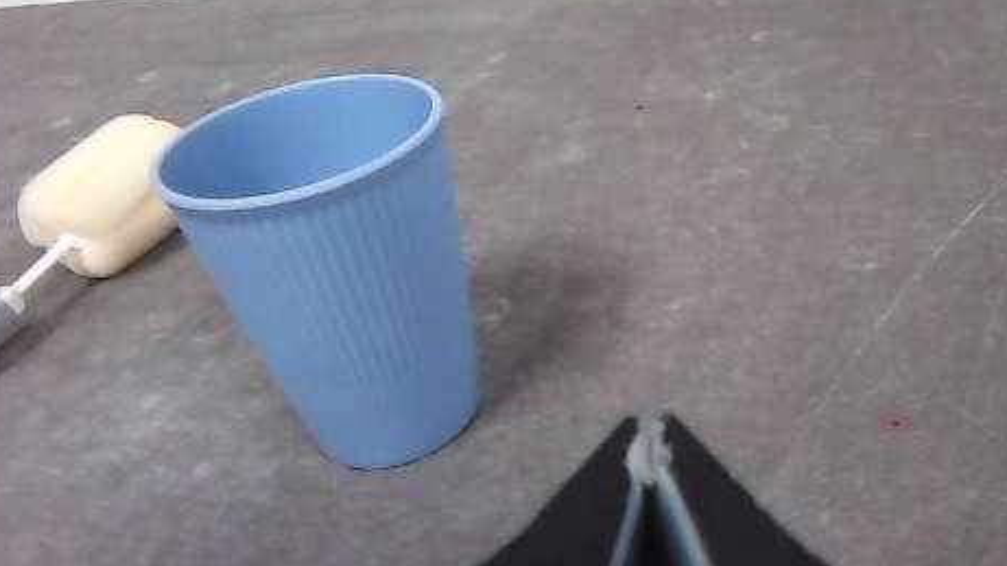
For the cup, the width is 6.6 centimeters.
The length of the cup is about 12.0 centimeters.
